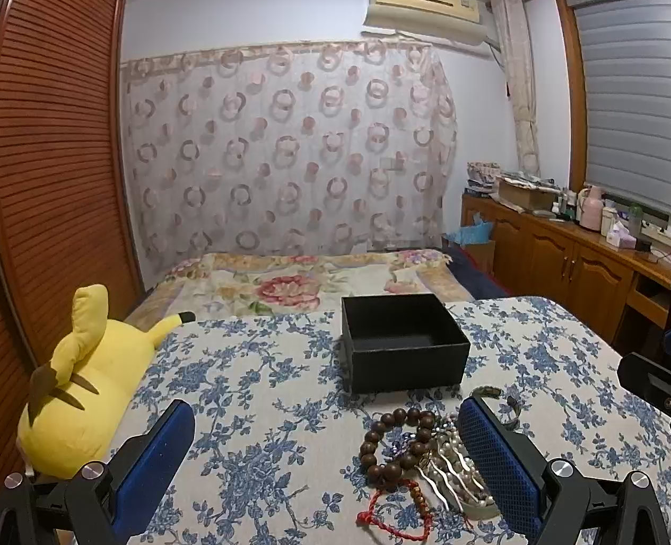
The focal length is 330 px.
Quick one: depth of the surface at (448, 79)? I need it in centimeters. Around 201.5cm.
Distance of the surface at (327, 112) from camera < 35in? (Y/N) N
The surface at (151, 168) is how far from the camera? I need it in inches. The surface at (151, 168) sits about 75.0in away.
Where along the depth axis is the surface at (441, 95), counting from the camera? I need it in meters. It's roughly 2.036m from the lens.
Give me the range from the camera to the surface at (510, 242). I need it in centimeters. Around 180.9cm.
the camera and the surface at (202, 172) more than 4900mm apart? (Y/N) N
